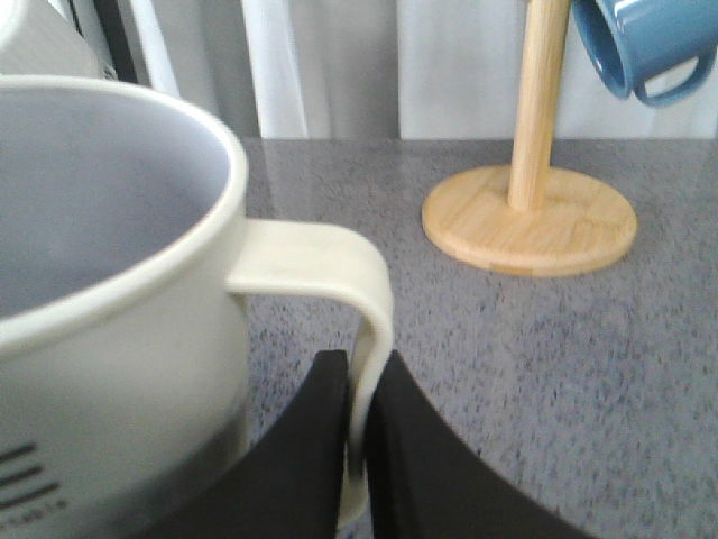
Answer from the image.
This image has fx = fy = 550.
What is the depth value of the cup @ (113, 316)? In cm, please. It may not be in the frame, in which case answer 'missing'. 6.5cm
What's the distance from my viewpoint to the spot at (140, 188)? In cm, please. 12.3cm
Where along the depth axis is the spot at (356, 271), counting from the camera? In cm, please. 9.0cm
